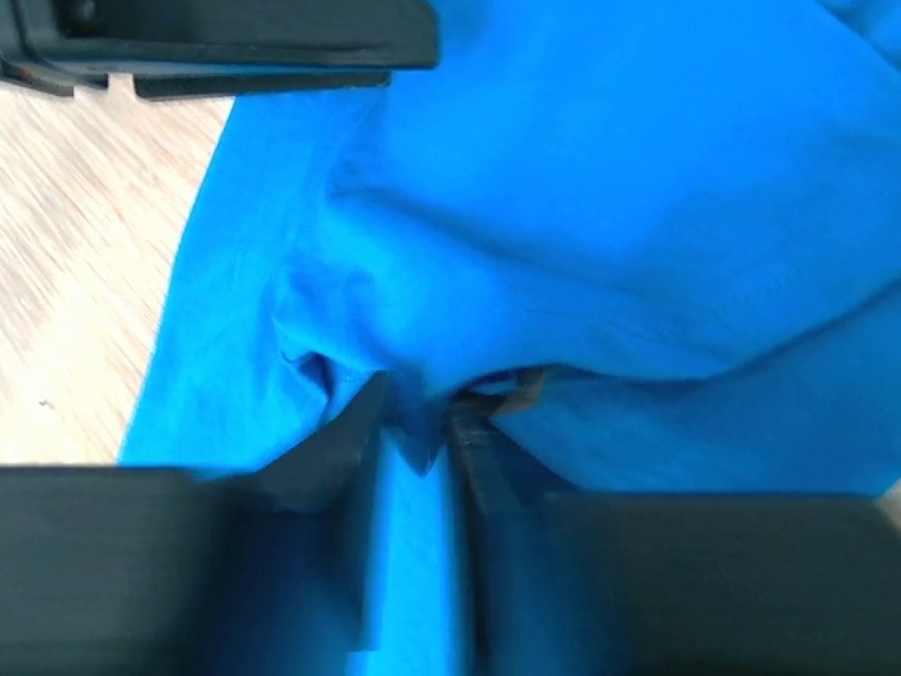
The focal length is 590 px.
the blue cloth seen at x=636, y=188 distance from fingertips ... 3.0 inches
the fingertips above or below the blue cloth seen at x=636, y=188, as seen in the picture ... below
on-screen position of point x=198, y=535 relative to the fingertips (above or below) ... below
